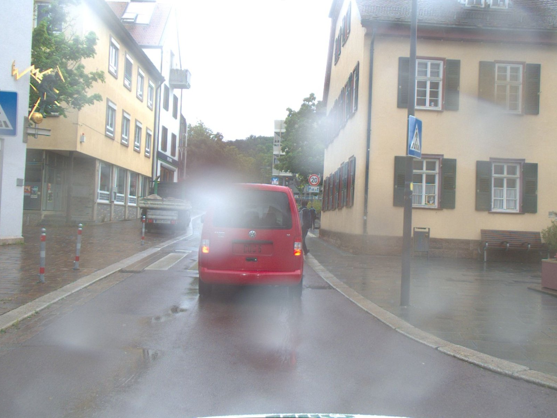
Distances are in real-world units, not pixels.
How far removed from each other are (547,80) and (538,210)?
13.3 feet

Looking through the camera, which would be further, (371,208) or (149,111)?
(149,111)

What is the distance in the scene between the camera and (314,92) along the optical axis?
118 ft

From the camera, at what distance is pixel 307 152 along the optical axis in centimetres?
3465

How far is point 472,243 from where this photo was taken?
59.0ft

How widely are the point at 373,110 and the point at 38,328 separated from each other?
1219cm

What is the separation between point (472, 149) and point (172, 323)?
43.1ft

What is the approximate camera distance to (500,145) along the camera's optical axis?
18.2 metres

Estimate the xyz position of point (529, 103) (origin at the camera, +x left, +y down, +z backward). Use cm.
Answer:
(-818, -326, -1826)

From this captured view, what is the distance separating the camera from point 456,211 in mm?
18109

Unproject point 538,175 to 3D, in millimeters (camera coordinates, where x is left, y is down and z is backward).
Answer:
(-8420, -1037, -18149)

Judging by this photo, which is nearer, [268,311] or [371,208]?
[268,311]

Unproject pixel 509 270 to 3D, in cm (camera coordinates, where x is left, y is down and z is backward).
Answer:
(-736, 188, -1790)

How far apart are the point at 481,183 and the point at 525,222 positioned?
1.88m

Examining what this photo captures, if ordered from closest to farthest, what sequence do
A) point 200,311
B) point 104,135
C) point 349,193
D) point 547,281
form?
1. point 200,311
2. point 547,281
3. point 349,193
4. point 104,135

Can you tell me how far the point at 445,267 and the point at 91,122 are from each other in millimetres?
18331

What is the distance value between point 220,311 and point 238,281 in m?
0.55

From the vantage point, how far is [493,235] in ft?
58.8

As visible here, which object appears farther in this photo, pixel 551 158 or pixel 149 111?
pixel 149 111

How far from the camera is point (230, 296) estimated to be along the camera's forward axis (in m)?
8.70

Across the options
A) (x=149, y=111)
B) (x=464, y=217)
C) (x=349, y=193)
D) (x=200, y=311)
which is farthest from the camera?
(x=149, y=111)

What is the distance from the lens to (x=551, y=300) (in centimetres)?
941

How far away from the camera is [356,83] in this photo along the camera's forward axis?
20.3 meters
